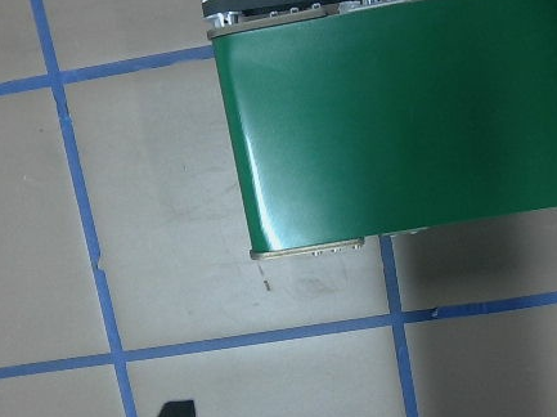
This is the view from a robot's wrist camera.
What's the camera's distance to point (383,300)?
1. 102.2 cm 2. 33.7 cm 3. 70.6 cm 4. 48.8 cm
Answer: 4
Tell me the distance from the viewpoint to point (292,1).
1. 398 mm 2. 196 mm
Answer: 1
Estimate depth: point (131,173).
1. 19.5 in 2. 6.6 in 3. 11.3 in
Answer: 1
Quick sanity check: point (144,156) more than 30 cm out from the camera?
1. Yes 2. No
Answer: 1
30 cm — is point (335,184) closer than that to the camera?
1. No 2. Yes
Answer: 1
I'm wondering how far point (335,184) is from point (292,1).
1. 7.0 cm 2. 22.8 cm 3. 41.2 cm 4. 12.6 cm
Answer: 4
